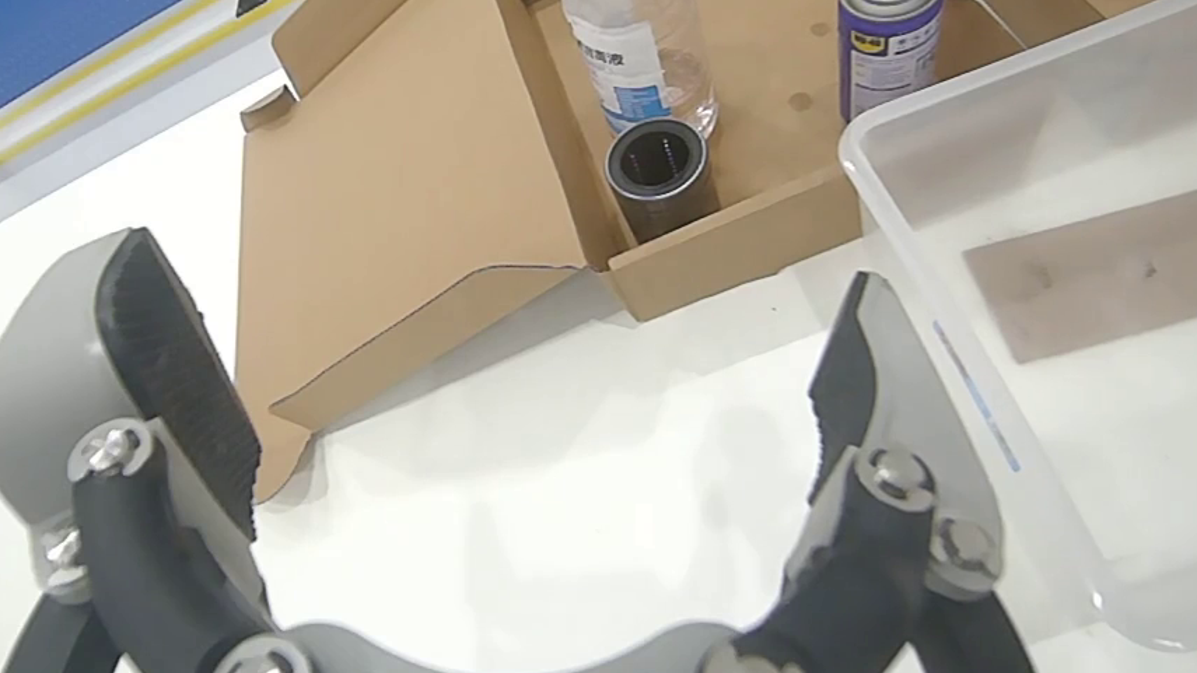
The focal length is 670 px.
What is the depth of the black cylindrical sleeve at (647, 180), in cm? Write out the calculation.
Actual span ≈ 5.0 cm
Opposite edges: (613, 197), (708, 153)
Span in pixels = √((708 - 613)² + (197 - 153)²) = 105 px
Depth = focal length · actual span / span in pixels = 670 · 5.0 / 105 = 31.9 cm
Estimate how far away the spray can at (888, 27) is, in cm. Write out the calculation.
Actual span ≈ 4.4 cm
Opposite edges: (837, 27), (941, 27)
Span in pixels = 941 - 837 = 104 px
Depth = focal length · actual span / span in pixels = 670 · 4.4 / 104 = 28.3 cm
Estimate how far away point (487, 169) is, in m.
0.388
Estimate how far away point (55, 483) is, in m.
0.093
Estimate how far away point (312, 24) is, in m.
0.542
